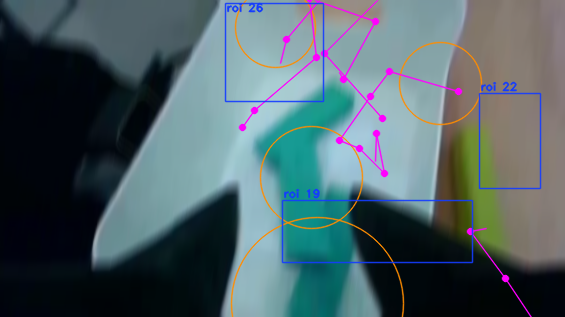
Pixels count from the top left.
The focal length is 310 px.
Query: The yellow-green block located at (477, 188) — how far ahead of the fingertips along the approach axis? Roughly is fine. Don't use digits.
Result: Fifty-five millimetres.
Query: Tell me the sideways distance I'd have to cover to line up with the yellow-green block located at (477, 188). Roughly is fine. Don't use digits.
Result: Right by one hundred five millimetres.
